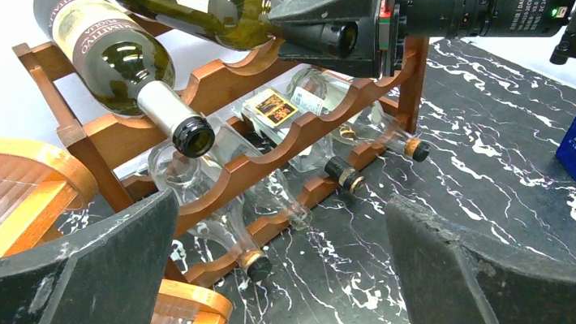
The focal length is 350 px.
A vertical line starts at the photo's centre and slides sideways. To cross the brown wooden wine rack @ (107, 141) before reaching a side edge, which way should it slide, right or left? Left
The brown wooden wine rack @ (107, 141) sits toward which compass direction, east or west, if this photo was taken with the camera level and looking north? West
